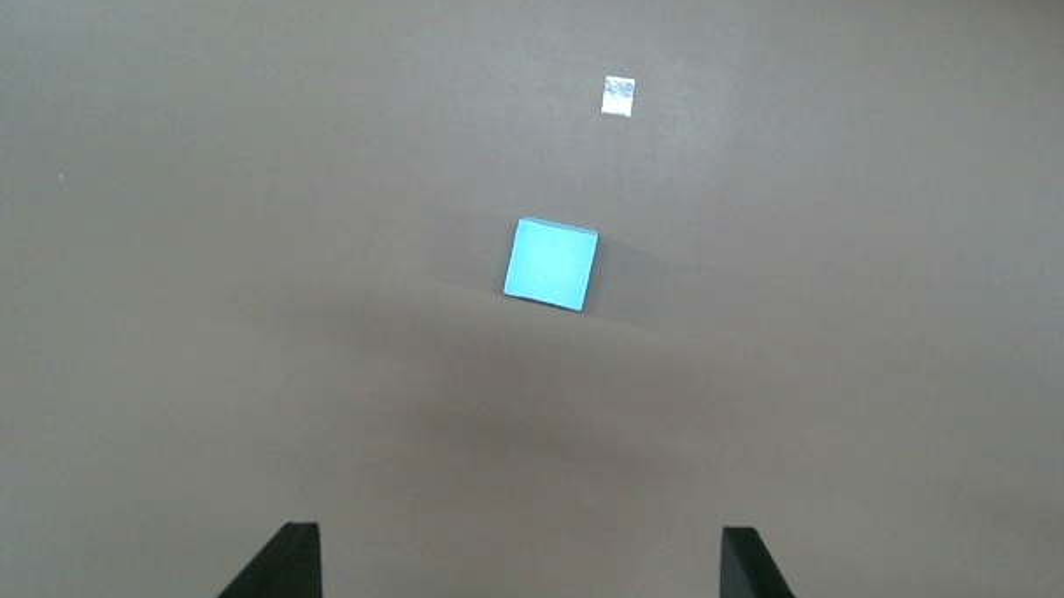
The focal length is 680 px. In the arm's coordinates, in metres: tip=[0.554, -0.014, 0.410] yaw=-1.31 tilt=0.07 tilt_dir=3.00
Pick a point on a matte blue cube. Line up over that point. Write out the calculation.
Matte blue cube: pixel (551, 256)
Going straight down, the gripper lands at: (566, 291)
Offset right in the picture ~ -0.011 m
Offset up in the picture ~ 0.027 m
Picture right, in the arm's axes = (cos(yaw), sin(yaw)) = (cos(-1.31), sin(-1.31)) = (0.258, -0.966)
Picture up, in the arm's axes = (-sin(yaw), cos(yaw)) = (0.966, 0.258)
Move = offset right * picture right + offset up * picture up = -0.011 * (0.258, -0.966) + 0.027 * (0.966, 0.258) = (0.023, 0.018) m
Target = tip + move = (0.554, -0.014) + (0.023, 0.018) = (0.577, 0.004) m
Length of the move = sqrt(0.023**2 + 0.018**2) = 0.029 m
Lined up to begin with (within 0.02 m)? 0.029 >= 0.02, so no
